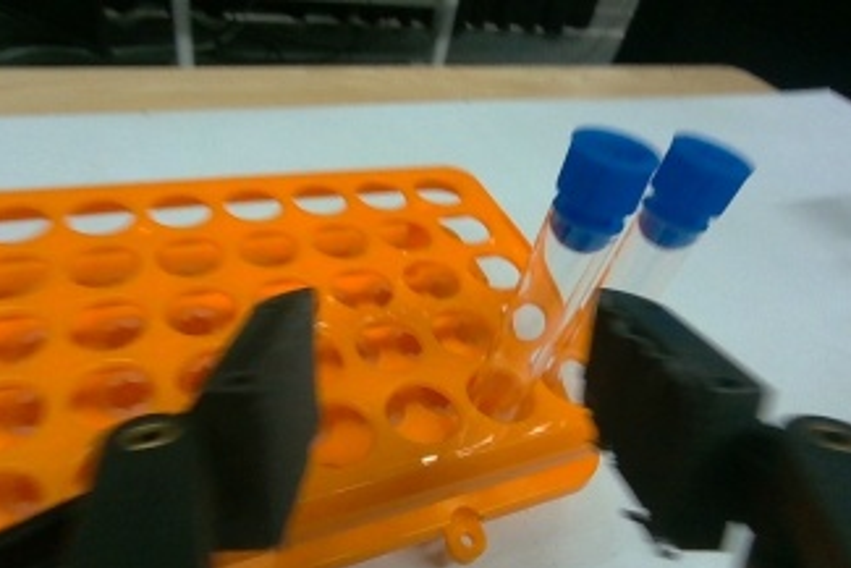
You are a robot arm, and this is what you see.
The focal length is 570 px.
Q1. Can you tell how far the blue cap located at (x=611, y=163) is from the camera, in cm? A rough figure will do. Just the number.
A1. 10

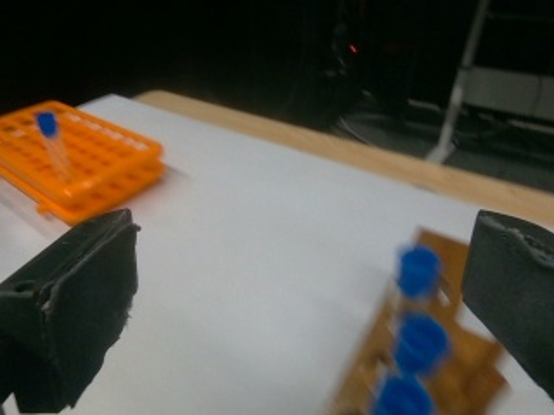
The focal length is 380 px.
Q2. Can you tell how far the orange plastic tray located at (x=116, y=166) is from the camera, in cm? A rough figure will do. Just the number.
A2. 38

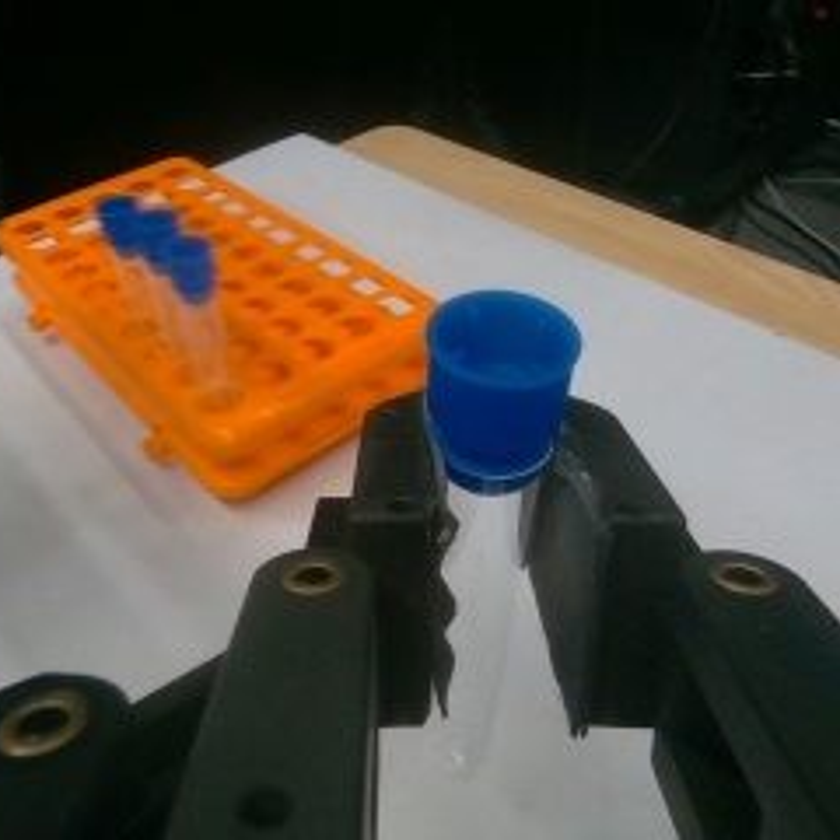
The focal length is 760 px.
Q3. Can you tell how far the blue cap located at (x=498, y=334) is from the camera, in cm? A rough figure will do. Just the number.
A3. 7

